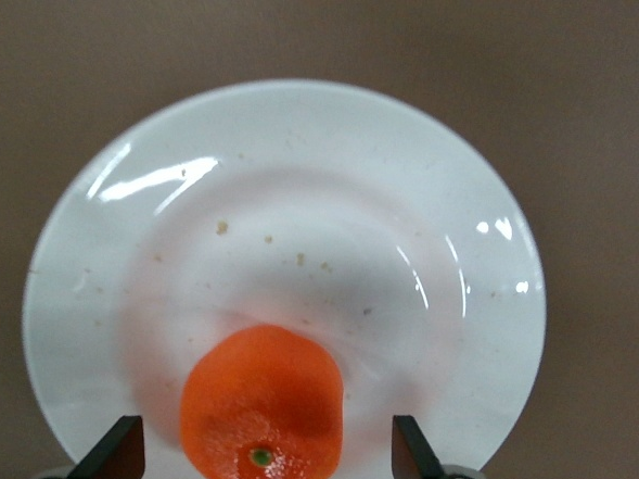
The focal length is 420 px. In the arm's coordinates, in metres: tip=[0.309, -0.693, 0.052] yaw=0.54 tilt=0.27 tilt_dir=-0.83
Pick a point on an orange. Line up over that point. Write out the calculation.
Orange: pixel (262, 411)
Spot straight below the gripper: (268, 424)
Gap right in the picture ≈ -0.002 m
Gap up in the picture ≈ 0.012 m
Picture right, in the arm's axes = (cos(yaw), sin(yaw)) = (cos(0.54), sin(0.54)) = (0.858, 0.514)
Picture up, in the arm's axes = (-sin(yaw), cos(yaw)) = (-0.514, 0.858)
Move = gap right · picture right + gap up · picture up = -0.002 · (0.858, 0.514) + 0.012 · (-0.514, 0.858) = (-0.008, 0.009) m
Target = tip + move = (0.309, -0.693) + (-0.008, 0.009) = (0.301, -0.684) m
Distance to move = √((-0.008)² + 0.009²) = 0.012 m
Lined up already (within 0.02 m)? 0.012 < 0.02, so yes
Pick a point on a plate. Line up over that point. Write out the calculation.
Plate: pixel (292, 196)
Spot straight below the gripper: (268, 424)
Gap right in the picture ≈ 0.012 m
Gap up in the picture ≈ 0.081 m
Picture right, in the arm's axes = (cos(yaw), sin(yaw)) = (cos(0.54), sin(0.54)) = (0.858, 0.514)
Picture up, in the arm's axes = (-sin(yaw), cos(yaw)) = (-0.514, 0.858)
Move = gap right · picture right + gap up · picture up = 0.012 · (0.858, 0.514) + 0.081 · (-0.514, 0.858) = (-0.031, 0.076) m
Target = tip + move = (0.309, -0.693) + (-0.031, 0.076) = (0.278, -0.617) m
Distance to move = √((-0.031)² + 0.076²) = 0.082 m
Lined up already (within 0.02 m)? 0.082 ≥ 0.02, so no
